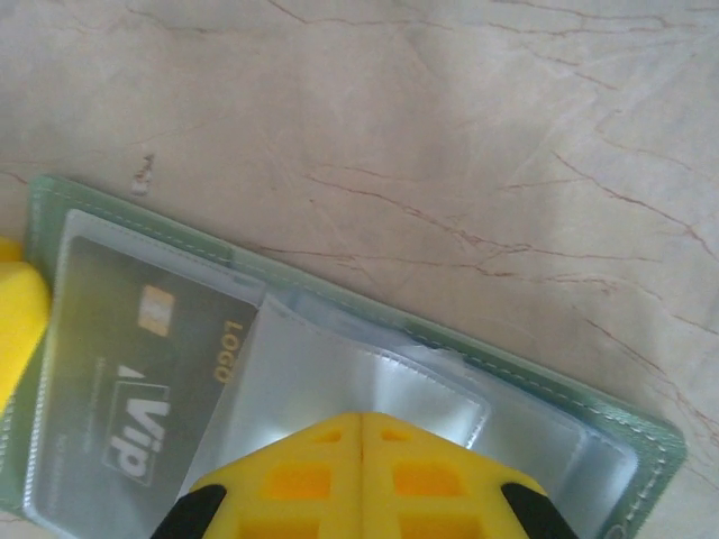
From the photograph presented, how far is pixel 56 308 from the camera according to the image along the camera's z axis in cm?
11.8

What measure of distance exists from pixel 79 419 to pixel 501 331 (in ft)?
0.382

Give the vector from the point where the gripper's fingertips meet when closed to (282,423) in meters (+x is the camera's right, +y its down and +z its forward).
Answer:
(-0.018, 0.001, 0.011)

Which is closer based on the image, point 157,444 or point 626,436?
point 626,436

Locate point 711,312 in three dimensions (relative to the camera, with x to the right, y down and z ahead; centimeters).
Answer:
(6.7, 0.8, 8.2)

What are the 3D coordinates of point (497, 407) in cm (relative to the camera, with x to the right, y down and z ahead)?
(3.1, 2.9, 9.4)

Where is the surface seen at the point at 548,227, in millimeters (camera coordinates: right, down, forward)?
(38, -9, 87)

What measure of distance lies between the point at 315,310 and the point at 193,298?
0.031 m

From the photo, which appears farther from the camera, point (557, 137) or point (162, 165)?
point (162, 165)

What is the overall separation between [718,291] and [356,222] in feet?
0.231

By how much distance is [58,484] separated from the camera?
13.2cm

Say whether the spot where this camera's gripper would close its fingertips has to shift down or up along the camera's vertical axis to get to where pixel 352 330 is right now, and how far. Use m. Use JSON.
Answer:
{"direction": "up", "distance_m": 0.022}

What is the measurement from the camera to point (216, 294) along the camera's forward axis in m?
0.106

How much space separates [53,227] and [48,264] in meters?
0.010

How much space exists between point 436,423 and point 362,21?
0.281 feet

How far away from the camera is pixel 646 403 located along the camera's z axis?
8.8 cm

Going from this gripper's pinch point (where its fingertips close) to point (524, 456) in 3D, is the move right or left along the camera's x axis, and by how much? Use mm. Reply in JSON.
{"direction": "right", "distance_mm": 35}

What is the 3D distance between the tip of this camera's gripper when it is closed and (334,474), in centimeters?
2.6

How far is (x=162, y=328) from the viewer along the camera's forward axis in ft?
0.363

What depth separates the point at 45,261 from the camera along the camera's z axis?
0.386 feet

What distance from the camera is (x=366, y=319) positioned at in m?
0.100

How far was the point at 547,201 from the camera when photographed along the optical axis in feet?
0.282

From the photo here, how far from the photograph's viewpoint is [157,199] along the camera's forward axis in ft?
0.358

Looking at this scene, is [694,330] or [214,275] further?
[214,275]

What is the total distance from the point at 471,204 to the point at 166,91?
7.5 cm
